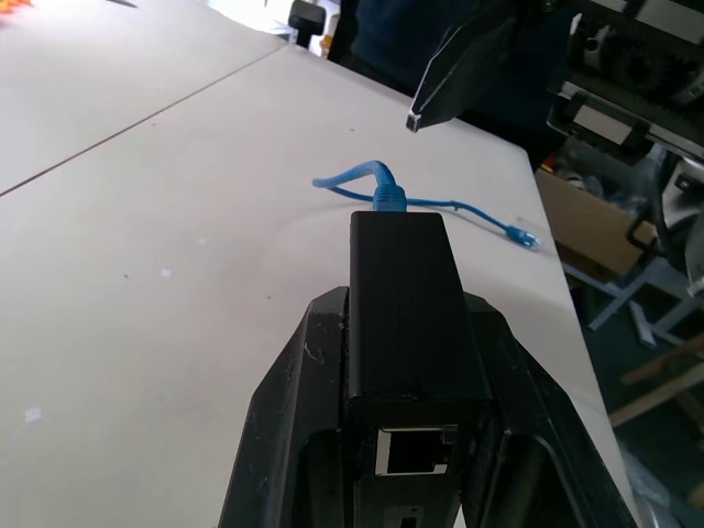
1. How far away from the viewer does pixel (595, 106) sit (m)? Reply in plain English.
In this image, the depth of pixel (595, 106) is roughly 0.128 meters.
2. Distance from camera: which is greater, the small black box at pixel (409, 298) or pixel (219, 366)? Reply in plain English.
Of the small black box at pixel (409, 298) and pixel (219, 366), the more remote from the camera is pixel (219, 366).
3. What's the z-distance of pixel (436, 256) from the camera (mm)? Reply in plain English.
Measured from the camera, pixel (436, 256) is 80 millimeters away.
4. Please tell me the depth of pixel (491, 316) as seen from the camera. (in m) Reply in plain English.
In this image, the depth of pixel (491, 316) is roughly 0.078 meters.
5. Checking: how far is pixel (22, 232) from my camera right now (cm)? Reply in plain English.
Pixel (22, 232) appears at a camera distance of 23.1 centimeters.
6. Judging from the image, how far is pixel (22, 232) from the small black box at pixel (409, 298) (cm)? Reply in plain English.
Going straight from pixel (22, 232) to the small black box at pixel (409, 298) covers 24.7 centimeters.
